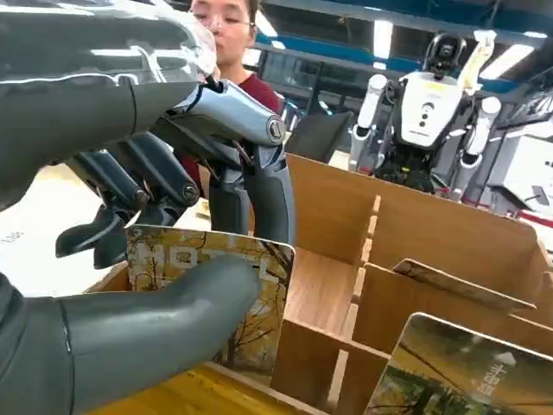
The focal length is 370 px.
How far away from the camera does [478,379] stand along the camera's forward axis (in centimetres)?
10.4

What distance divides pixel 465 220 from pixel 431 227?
0.019 metres

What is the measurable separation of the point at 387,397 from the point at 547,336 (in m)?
0.090

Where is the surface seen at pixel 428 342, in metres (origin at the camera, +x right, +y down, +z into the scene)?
(0.043, 0.038, 0.106)

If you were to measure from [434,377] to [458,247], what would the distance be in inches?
5.60

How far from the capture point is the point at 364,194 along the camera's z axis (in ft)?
0.822

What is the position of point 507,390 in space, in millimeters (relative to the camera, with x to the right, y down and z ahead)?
(62, 49, 102)

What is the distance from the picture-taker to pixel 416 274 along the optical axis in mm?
174

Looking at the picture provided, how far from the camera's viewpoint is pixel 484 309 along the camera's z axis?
0.171m

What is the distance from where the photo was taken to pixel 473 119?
1628 mm

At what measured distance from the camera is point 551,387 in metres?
0.098

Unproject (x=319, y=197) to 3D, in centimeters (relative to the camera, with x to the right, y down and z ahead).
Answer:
(2.9, -0.7, 26.1)

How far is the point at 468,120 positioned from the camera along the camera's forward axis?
1650 mm

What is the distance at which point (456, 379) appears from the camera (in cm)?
10.7

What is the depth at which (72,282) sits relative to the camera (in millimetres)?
228
